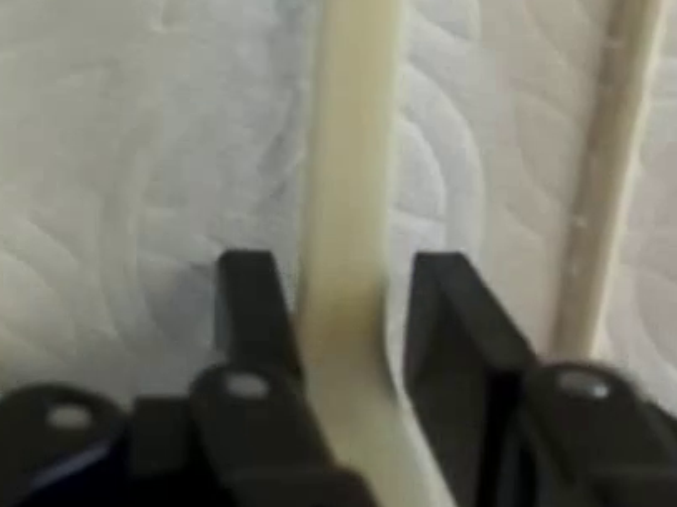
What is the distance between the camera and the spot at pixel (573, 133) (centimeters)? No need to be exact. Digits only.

18

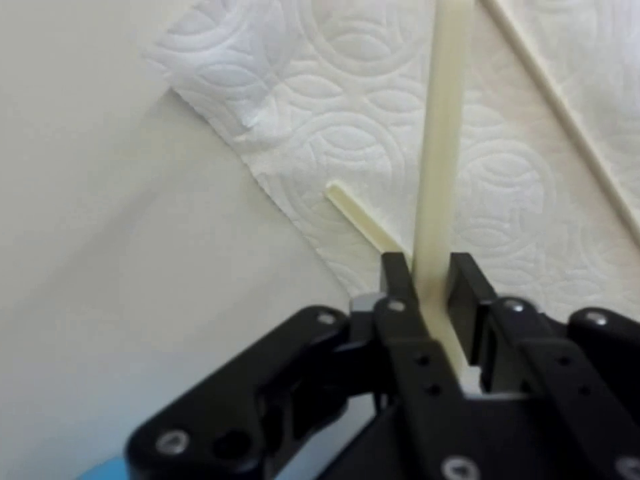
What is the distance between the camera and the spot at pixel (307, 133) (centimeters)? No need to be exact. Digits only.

22

